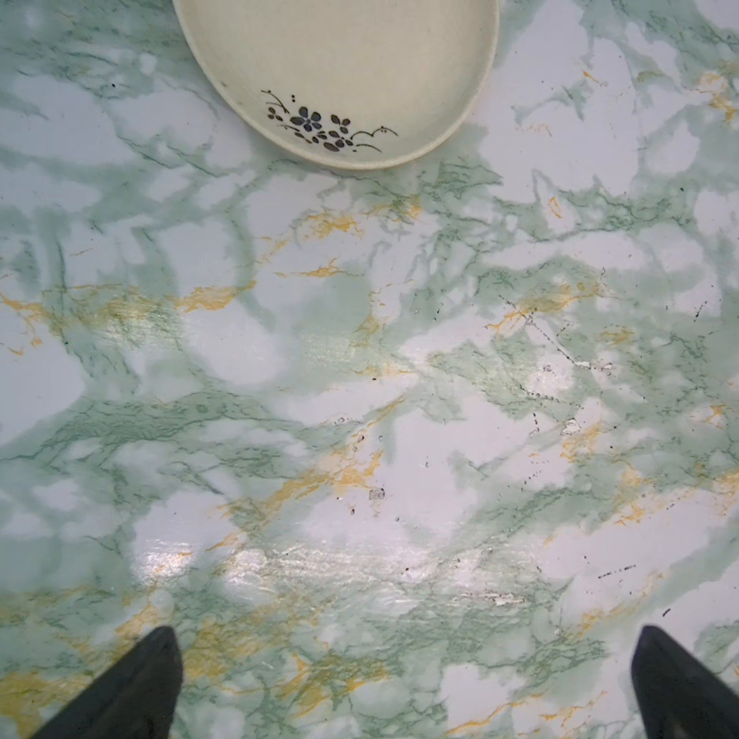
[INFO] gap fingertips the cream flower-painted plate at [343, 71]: 242 mm
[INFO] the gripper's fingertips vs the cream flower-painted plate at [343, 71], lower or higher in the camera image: lower
